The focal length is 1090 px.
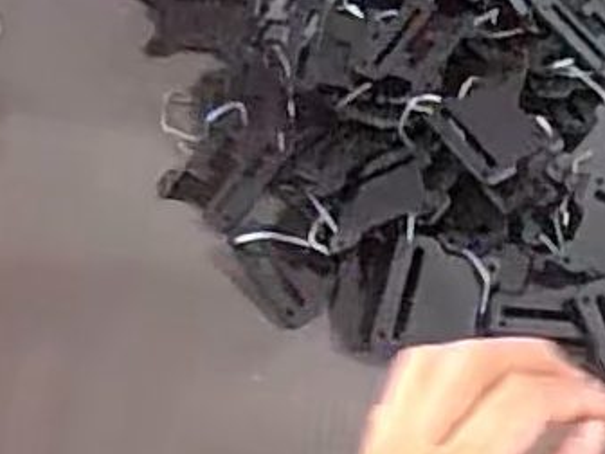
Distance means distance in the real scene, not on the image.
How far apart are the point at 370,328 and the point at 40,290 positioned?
0.455ft

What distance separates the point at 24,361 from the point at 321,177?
141mm

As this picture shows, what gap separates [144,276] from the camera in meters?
0.475

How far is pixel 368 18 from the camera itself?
52.5 centimetres

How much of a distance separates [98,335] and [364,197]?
122mm

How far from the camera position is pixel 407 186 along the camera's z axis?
464 millimetres

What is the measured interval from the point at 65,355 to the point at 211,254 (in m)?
0.070

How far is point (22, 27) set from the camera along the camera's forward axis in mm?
567

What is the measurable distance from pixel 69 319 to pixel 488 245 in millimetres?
174

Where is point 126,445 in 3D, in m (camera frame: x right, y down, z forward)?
(-0.065, 0.081, 0.431)

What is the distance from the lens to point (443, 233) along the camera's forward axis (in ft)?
1.484

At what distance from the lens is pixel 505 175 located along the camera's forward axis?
17.95 inches

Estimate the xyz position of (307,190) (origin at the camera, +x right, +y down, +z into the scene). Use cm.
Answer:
(0.2, -1.6, 48.1)

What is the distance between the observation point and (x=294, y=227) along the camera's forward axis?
471mm

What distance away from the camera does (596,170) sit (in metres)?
0.460

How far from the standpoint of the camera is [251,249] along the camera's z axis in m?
0.475

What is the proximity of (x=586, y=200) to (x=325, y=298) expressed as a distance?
0.117 meters

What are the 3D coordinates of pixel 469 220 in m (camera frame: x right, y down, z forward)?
(0.070, -0.003, 0.453)
